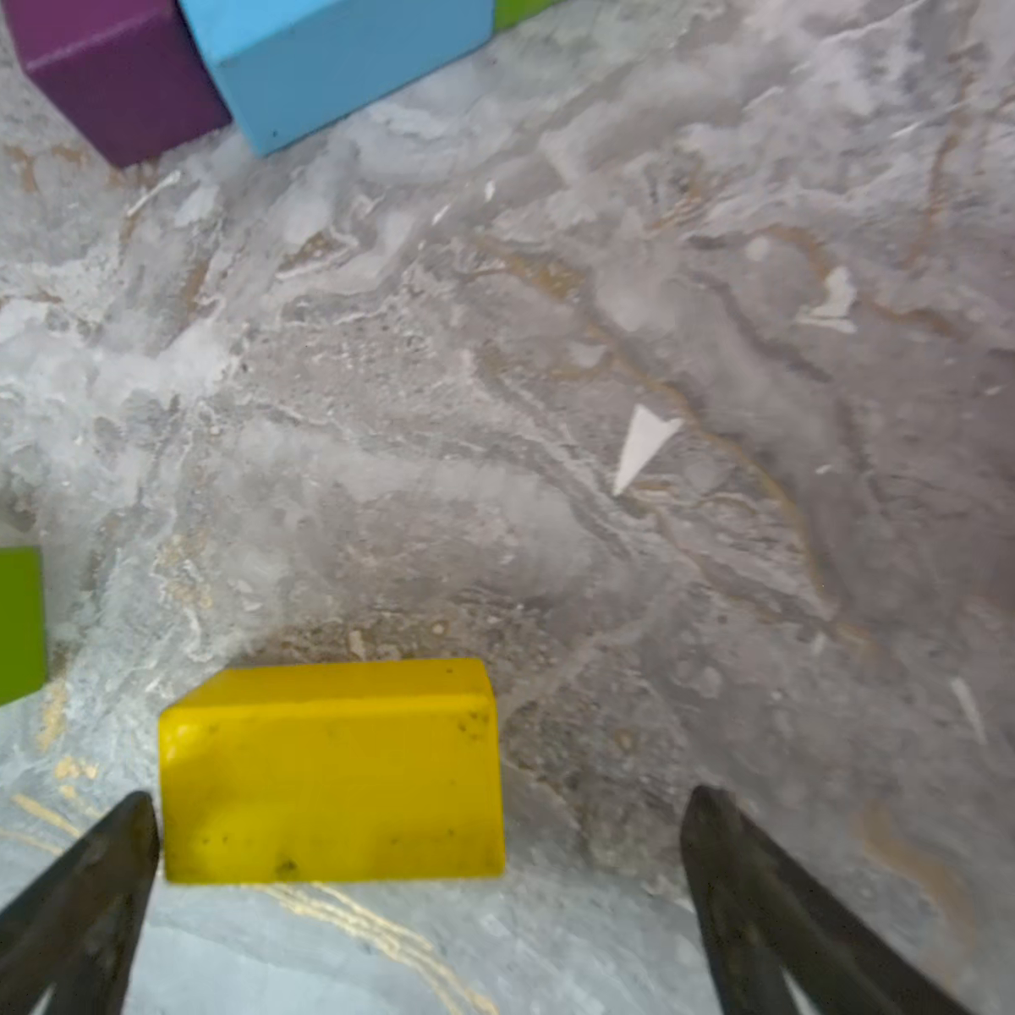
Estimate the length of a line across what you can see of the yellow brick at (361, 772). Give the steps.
Physical size ≈ 5.5 cm
Edges: (159, 780), (501, 767)
Size in the image = √((501 − 159)² + (780 − 767)²) = 342 px
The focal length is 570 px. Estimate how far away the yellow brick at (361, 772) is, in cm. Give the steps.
Depth = focal length × physical size ÷ size in the image = 570 × 5.5 ÷ 342 = 9.2 cm
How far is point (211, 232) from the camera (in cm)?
12.8
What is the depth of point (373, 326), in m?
0.12
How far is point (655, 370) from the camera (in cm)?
12.2
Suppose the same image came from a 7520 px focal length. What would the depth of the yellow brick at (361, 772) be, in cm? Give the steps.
Depth = focal length × physical size ÷ size in the image = 7520 × 5.5 ÷ 342 = 120.9 cm
